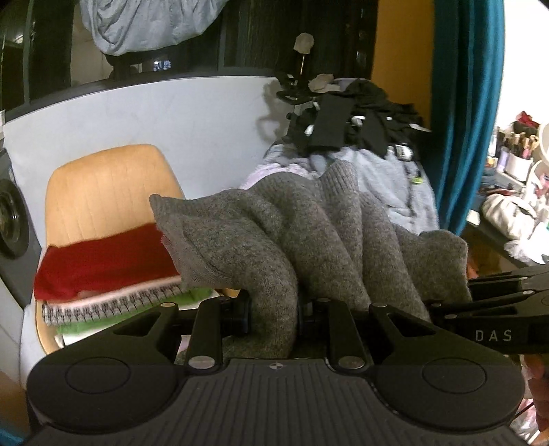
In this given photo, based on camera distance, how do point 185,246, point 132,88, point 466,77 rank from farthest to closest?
point 132,88, point 466,77, point 185,246

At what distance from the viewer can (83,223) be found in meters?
0.602

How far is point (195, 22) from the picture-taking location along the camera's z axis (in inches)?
37.96

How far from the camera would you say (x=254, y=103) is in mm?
1782

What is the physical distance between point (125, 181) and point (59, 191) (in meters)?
0.226

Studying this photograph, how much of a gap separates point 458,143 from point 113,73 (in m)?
1.823

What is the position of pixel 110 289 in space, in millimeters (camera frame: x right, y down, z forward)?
(-334, 127, 431)

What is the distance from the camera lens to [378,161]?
0.558m

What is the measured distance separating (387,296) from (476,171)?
686 mm

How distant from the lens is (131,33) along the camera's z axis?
0.825 metres

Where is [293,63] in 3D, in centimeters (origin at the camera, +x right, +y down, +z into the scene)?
(15.3, -135.9, 181.1)

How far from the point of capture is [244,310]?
0.330 feet

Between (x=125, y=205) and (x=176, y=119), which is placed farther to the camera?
(x=176, y=119)

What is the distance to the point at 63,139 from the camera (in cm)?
114.5

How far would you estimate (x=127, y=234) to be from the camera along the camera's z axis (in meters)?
0.558

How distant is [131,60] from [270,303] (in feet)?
5.919

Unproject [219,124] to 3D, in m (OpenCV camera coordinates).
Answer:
(-0.403, -0.749, 1.730)

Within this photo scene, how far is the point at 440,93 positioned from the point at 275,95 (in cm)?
155.5

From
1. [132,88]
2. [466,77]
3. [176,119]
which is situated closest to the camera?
[466,77]

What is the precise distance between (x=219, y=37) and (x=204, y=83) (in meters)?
0.383

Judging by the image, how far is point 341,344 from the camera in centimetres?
7.0

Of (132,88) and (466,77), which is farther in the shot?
(132,88)
